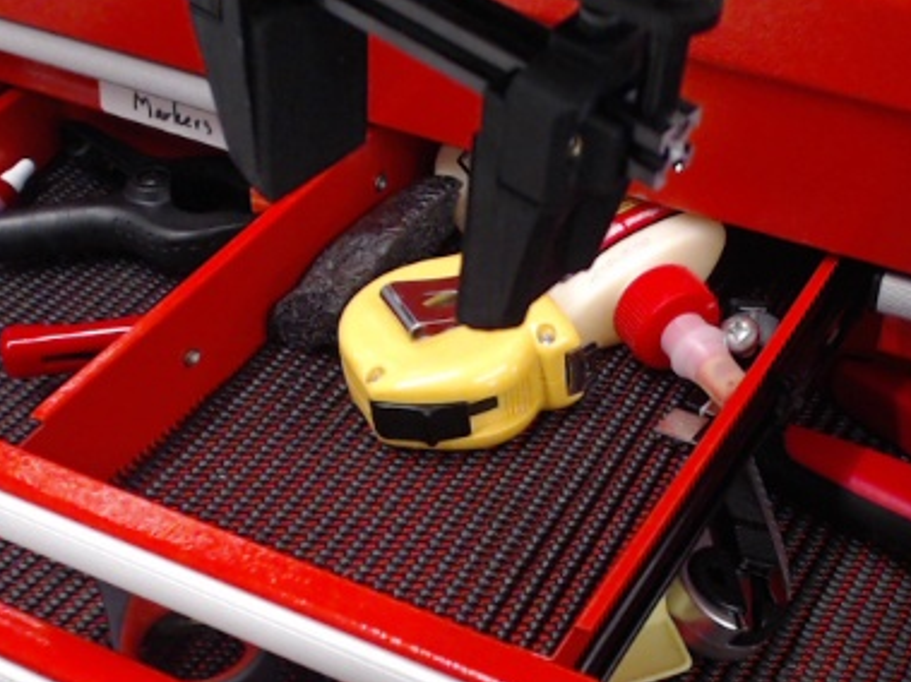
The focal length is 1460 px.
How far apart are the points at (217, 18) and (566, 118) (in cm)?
7.0
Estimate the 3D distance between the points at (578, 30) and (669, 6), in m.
0.02
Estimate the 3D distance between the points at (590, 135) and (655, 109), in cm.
1.1
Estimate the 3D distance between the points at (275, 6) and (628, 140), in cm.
7.2
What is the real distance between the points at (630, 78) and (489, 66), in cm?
2.2
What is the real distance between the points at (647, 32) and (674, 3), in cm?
0.7
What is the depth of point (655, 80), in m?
0.20
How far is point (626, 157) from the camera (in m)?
0.21
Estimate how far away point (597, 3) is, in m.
0.19
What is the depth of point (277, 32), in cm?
24.2
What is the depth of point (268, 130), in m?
0.25
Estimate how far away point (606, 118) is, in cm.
20.5
